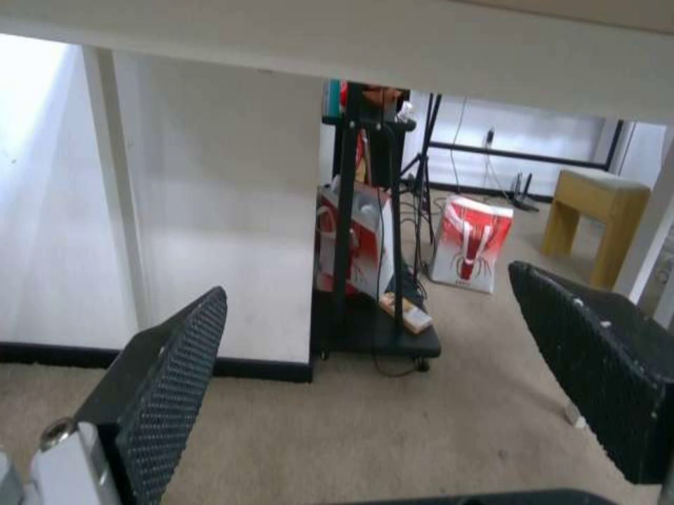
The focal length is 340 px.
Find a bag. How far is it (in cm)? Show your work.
Pixel: (474, 229)
Opposite edges: (436, 235), (499, 251)
Size in the image = sqrt((499 - 436)^2 + (251 - 235)^2) = 65 px
Actual size ≈ 27.6 cm
Distance = focal length * actual size / size in the image = 340 * 27.6 / 65 = 144.4 cm
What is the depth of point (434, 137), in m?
2.896
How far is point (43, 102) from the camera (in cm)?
74.8
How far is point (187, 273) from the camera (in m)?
0.886
